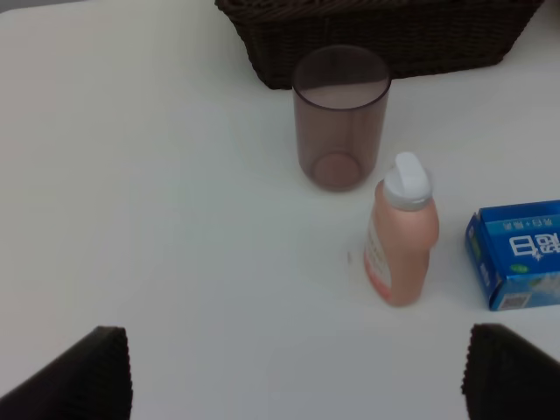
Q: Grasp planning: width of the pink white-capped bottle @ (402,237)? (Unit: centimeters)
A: Somewhere near 4.6 cm.
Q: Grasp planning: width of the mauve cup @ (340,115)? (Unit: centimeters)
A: Somewhere near 6.7 cm.
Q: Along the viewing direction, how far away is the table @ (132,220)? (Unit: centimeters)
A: Around 43.8 cm.
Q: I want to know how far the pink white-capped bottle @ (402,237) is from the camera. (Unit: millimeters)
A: Approximately 319 mm.
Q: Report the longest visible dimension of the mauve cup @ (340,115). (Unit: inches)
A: About 4.5 in, I think.
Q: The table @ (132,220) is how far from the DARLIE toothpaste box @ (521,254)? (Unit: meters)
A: I get 0.293 m.
